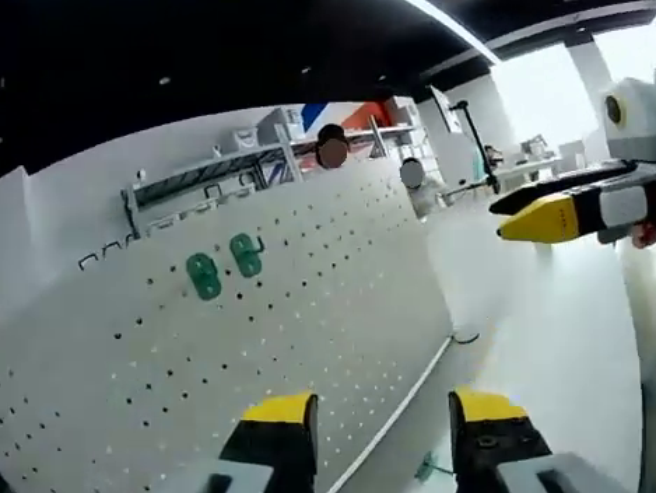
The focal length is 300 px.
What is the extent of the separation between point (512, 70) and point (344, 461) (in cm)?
612.7

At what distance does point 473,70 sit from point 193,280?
237.82 inches

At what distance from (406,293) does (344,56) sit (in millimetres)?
3658

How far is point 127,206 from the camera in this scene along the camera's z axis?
209.8 centimetres

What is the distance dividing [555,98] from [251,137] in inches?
199.27

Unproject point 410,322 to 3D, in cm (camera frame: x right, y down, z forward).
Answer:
(13.0, 12.3, 45.1)

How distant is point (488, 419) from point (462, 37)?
4224 mm

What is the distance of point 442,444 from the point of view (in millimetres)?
299

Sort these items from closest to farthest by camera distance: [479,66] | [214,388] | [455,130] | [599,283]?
[214,388]
[599,283]
[455,130]
[479,66]

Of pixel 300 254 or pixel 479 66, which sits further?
pixel 479 66

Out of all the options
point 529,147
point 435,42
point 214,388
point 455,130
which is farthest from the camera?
point 435,42

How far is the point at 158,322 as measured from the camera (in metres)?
0.227

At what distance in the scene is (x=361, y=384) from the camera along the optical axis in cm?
36.3

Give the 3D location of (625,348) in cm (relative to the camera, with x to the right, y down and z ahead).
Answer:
(41.5, 14.6, 23.8)

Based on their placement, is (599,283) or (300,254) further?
(599,283)

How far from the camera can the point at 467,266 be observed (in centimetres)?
83.5

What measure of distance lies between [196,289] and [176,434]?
0.464 feet

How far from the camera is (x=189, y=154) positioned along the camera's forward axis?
104.34 inches

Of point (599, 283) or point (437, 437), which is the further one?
point (599, 283)

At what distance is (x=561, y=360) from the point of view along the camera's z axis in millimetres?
311

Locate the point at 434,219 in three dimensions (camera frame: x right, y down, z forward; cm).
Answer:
(66.8, -17.7, 178.5)

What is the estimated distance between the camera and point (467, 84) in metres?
4.699

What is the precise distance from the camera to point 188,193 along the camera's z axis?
2.652 meters
